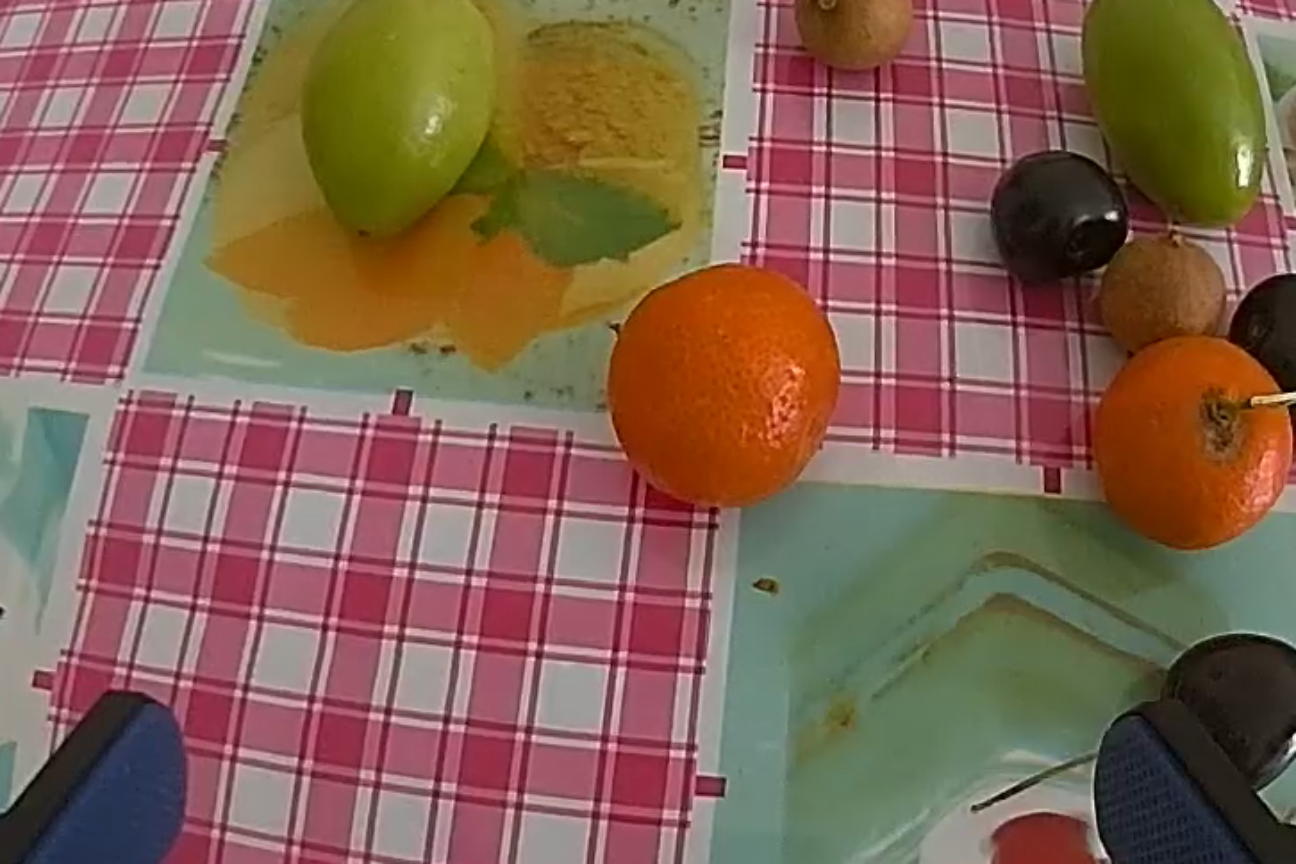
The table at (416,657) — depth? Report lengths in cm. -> 18.2 cm
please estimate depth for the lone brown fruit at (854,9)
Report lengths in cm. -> 20.9 cm
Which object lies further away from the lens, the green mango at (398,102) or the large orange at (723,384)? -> the green mango
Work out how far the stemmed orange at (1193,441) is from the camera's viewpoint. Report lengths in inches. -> 6.3 in
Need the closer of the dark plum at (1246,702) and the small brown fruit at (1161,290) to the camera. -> the dark plum
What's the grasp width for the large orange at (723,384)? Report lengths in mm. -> 38 mm
